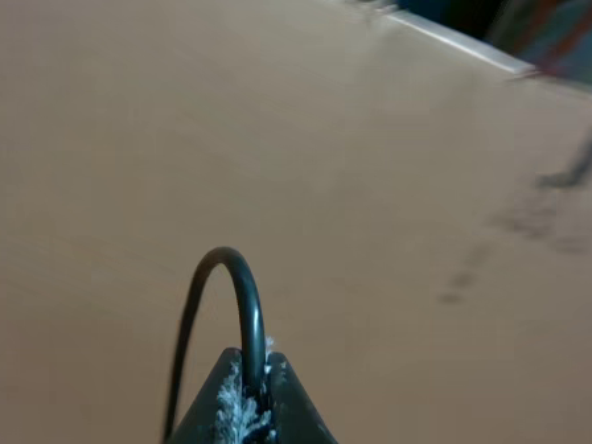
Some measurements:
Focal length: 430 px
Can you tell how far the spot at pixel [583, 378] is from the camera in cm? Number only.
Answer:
54
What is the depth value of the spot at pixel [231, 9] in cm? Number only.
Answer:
36
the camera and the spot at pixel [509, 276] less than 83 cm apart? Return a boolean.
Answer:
true
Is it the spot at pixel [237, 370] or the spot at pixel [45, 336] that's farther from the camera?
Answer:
spot at pixel [45, 336]
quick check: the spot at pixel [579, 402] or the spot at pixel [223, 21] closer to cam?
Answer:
spot at pixel [223, 21]
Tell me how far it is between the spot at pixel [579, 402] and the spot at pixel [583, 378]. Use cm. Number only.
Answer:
4
